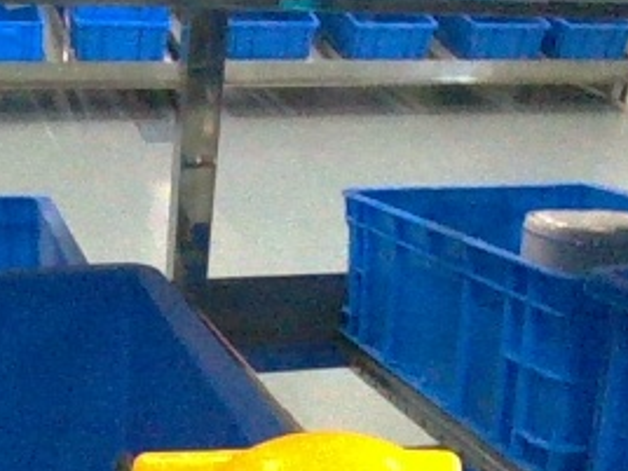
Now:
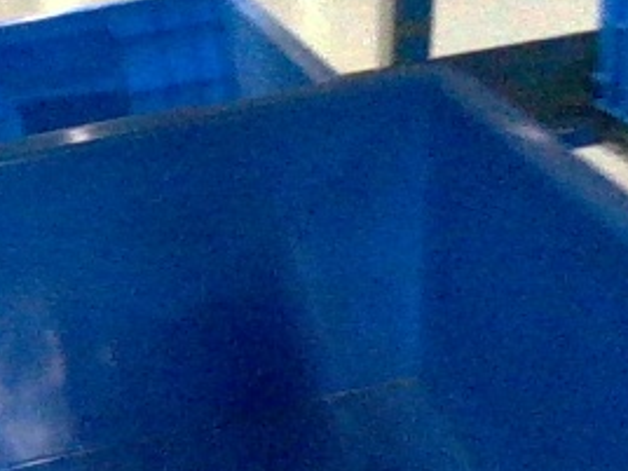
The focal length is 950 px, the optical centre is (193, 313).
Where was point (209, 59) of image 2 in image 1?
[21, 253]
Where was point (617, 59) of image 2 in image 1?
[356, 297]
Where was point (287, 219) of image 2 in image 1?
[20, 367]
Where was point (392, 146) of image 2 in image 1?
[105, 320]
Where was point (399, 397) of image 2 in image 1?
out of view
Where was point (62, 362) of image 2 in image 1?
out of view
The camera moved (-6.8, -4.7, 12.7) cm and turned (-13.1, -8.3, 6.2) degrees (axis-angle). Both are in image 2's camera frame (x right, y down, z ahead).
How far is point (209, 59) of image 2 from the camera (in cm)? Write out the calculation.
In image 1: (21, 253)
Lens distortion: small
Without the rotation = (21, 253) rotated by (13.1, 8.3, -6.2) degrees = (139, 43)
Parallax in x = 139 - 209 = -70 px
Pixels from centre = 139 - 193 = -54 px
Depth = (focal length · move right - pixels from centre · move ahead) / parallax = (950 · (-6.8) - (-54) · 12.7) / (-70) = (-6460 - (-685.8)) / (-70) = -5774.2 / (-70) = 82.5 cm
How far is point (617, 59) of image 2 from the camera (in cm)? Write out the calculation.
In image 1: (356, 297)
Lens distortion: small
Without the rotation = (356, 297) rotated by (13.1, 8.3, -6.2) degrees = (496, 43)
Parallax in x = 496 - 617 = -121 px
Pixels from centre = 496 - 193 = 303 px
Depth = (focal length · move right - pixels from centre · move ahead) / parallax = (950 · (-6.8) - 303 · 12.7) / (-121) = (-6460 - 3848.1) / (-121) = -10308.1 / (-121) = 85.2 cm
